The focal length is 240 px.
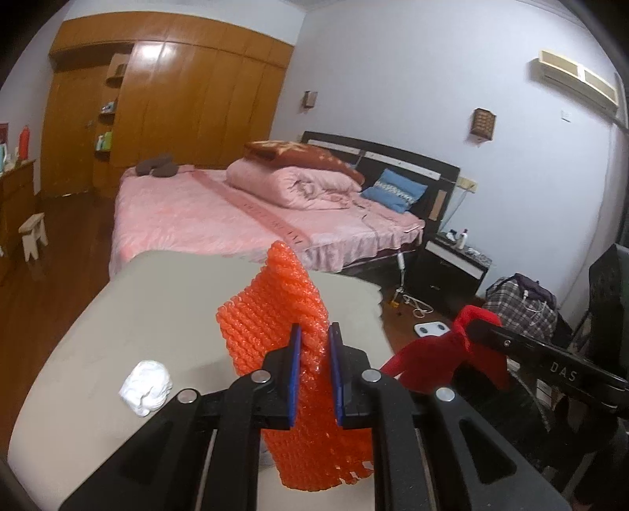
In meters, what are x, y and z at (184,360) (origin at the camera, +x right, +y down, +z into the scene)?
(-0.180, 0.127, 0.280)

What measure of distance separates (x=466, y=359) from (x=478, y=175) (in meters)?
1.928

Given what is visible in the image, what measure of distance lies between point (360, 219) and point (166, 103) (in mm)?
2749

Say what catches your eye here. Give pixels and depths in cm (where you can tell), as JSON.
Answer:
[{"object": "beige table", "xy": [117, 323], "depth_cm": 28.1}, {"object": "crumpled white tissue", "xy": [147, 388], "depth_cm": 19.6}, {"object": "black nightstand", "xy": [448, 271], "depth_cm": 145.4}, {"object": "plaid bag", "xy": [522, 306]}, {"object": "pink bed", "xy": [243, 219], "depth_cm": 96.8}]

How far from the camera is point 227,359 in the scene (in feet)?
1.001

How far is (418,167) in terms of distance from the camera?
1786 mm

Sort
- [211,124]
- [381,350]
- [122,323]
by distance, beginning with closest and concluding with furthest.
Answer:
[122,323] → [381,350] → [211,124]

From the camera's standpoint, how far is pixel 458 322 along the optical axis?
0.167 metres

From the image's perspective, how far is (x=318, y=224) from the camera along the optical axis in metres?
1.144

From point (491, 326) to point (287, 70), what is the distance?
4010mm

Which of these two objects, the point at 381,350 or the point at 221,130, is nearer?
the point at 381,350

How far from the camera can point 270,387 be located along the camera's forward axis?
0.074 metres

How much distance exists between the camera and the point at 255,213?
1.054 m

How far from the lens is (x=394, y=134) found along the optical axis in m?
1.918

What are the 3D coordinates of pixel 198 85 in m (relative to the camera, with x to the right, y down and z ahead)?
(-1.463, -2.303, 2.123)

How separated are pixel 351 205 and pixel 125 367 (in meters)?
1.572

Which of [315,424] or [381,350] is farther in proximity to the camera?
[381,350]

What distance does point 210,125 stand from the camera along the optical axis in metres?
2.573
